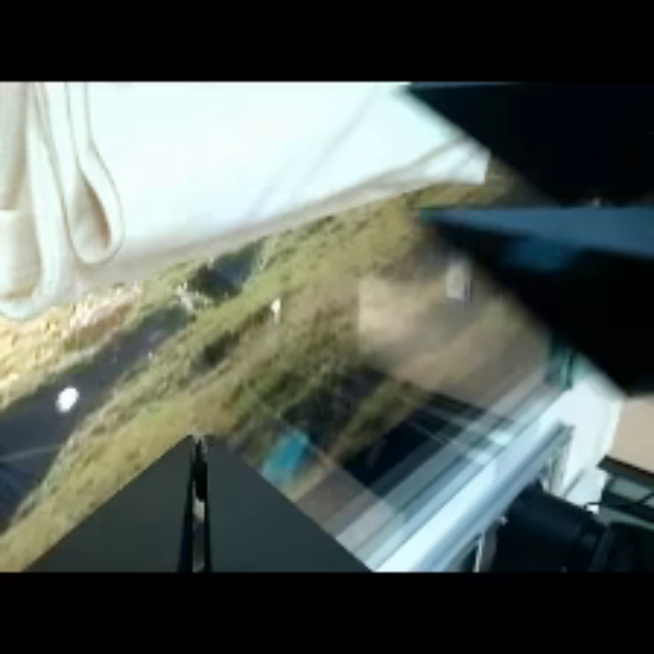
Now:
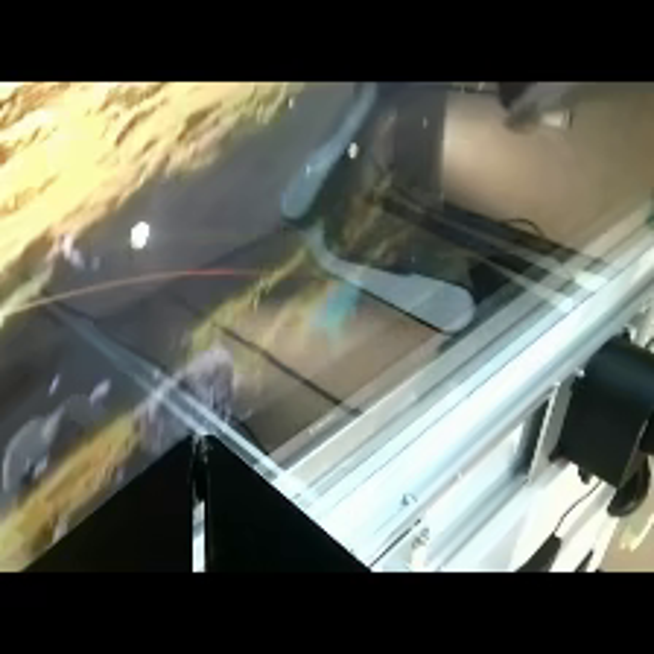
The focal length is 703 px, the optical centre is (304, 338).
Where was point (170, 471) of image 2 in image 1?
on the gripper
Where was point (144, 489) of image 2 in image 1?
on the gripper
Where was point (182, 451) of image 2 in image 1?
on the gripper
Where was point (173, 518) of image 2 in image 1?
on the gripper
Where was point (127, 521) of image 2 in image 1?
on the gripper
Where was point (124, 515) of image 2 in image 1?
on the gripper
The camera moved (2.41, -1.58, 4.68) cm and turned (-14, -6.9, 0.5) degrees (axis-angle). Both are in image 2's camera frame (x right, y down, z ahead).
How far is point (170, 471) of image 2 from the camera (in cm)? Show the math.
Same point in image 1: it moves with the camera, so can't triangulate
Depth ≈ 13.8 cm
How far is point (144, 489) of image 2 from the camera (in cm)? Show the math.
Same point in image 1: it moves with the camera, so can't triangulate
Depth ≈ 12.8 cm
